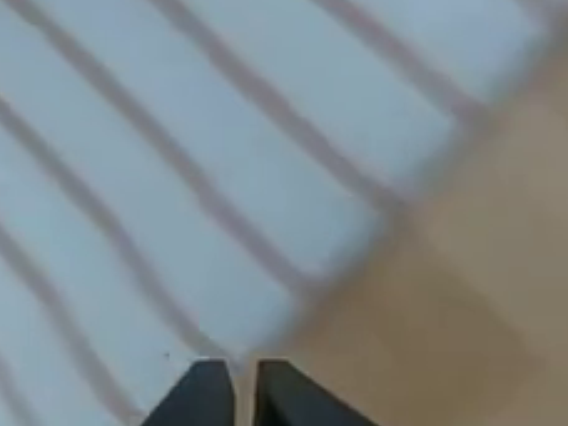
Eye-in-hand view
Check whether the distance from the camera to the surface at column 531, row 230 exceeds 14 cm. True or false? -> True
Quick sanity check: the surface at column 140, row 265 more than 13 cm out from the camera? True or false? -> True
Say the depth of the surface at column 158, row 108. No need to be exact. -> Around 26 cm
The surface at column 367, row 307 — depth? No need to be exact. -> Around 24 cm
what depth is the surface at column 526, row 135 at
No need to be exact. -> Around 23 cm
